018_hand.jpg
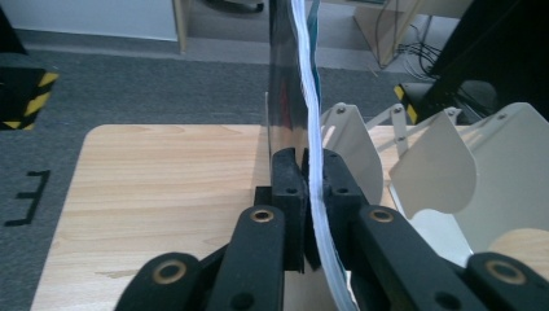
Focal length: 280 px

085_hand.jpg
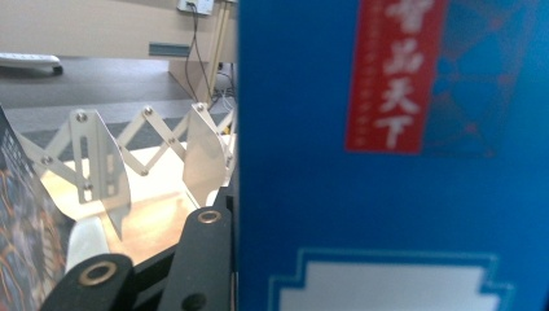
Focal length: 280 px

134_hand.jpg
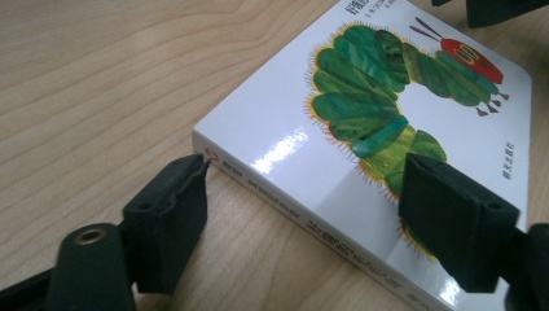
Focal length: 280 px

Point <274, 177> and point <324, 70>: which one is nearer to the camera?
Going with point <274, 177>.
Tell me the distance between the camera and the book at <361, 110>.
Estimated at 124 mm.
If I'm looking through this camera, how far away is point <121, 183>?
102 mm.
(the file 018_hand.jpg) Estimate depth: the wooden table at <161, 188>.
Its depth is about 360 mm.
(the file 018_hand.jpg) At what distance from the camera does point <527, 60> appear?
Somewhere near 1275 mm.
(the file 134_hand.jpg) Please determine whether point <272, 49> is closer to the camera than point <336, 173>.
No.
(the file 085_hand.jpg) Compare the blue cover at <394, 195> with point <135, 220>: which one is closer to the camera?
the blue cover at <394, 195>
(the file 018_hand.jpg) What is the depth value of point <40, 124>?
About 1115 mm.
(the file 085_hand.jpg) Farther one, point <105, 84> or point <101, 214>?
Point <105, 84>.
